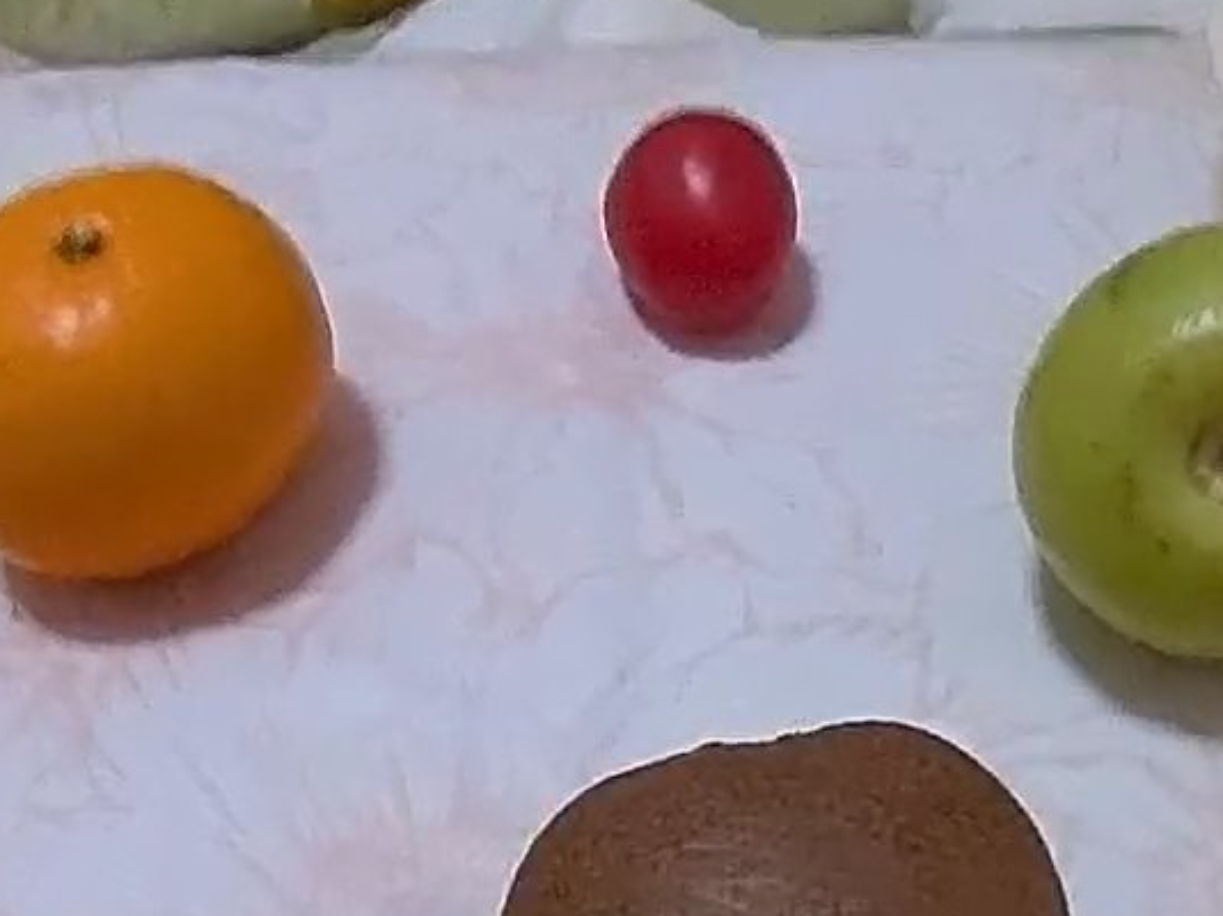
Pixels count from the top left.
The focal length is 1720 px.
If the photo were rotated 90 degrees clockwise, which would be further left: the red cherry tomato seen at (x=701, y=198) or the larger green apple seen at (x=1221, y=424)?
the larger green apple

Would pushing the red cherry tomato seen at (x=701, y=198) to the left, as seen from the camera, move it toward the larger green apple seen at (x=1221, y=424)?
no

After img = np.flipud(img), which side of the larger green apple seen at (x=1221, y=424) is the red cherry tomato seen at (x=701, y=198) on, left or right?
left

